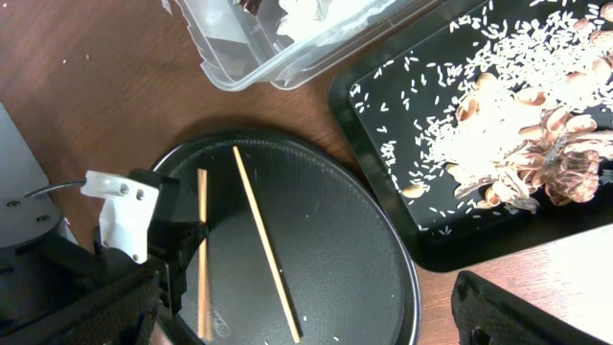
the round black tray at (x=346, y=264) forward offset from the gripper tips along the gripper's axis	18.4cm
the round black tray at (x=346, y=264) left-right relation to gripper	right
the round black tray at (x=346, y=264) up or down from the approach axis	down
